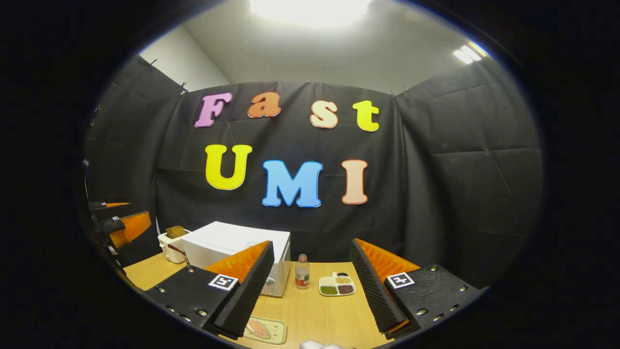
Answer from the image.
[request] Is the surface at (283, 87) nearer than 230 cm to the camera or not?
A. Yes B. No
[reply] A.
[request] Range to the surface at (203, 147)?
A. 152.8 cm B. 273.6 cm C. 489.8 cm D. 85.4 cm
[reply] D.
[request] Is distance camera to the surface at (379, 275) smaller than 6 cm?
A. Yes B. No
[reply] B.
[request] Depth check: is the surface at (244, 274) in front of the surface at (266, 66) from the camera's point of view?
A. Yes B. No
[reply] A.
